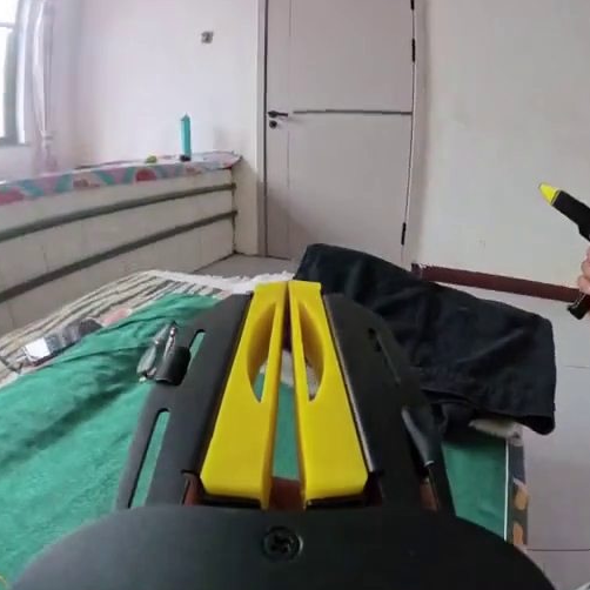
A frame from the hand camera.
larger camera distance the spot at [33, 193] or the spot at [362, 469]: spot at [33, 193]
range the spot at [242, 143] to the spot at [88, 94] (meters): 1.88
the spot at [39, 538] depth (meters): 0.23
farther from lens, the spot at [242, 143] or the spot at [394, 180]: spot at [242, 143]
